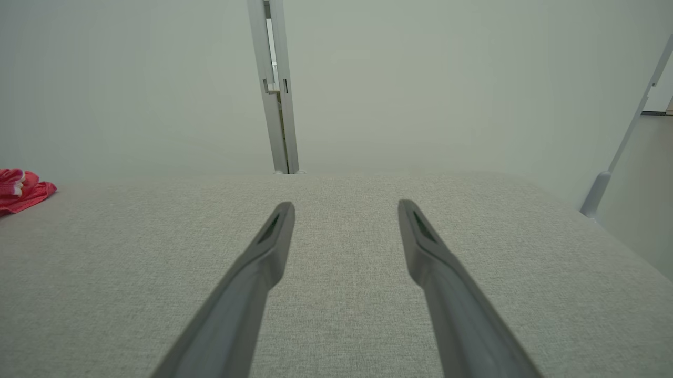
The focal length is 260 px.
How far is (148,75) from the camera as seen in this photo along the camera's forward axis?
0.680 metres

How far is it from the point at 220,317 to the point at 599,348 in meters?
0.297

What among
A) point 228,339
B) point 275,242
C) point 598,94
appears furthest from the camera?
point 598,94

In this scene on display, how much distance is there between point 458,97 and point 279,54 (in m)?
0.481

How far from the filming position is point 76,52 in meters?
0.653

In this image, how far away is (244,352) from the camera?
6.3cm

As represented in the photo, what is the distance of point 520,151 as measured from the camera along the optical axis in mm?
759

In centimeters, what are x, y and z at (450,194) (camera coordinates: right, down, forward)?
(17.8, 0.9, 40.4)

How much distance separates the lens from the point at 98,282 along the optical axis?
256 mm

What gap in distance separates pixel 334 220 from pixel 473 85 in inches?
23.12

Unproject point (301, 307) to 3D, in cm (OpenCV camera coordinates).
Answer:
(-3.1, 10.6, 23.1)

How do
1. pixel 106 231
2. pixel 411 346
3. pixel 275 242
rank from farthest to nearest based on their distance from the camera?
pixel 106 231, pixel 411 346, pixel 275 242

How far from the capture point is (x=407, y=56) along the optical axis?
647 mm

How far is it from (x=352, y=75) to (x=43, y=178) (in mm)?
1074

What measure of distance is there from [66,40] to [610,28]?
1.385 m

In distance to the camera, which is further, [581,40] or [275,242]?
[581,40]

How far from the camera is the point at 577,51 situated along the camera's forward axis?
627 millimetres

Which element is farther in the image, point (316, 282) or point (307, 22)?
point (307, 22)

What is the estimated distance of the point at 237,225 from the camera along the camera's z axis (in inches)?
13.01

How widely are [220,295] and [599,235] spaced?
17.95 inches

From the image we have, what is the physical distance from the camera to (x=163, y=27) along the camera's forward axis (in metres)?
0.624

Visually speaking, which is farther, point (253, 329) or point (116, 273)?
point (116, 273)

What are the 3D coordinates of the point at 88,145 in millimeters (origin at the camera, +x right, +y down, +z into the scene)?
(-773, -136, 784)
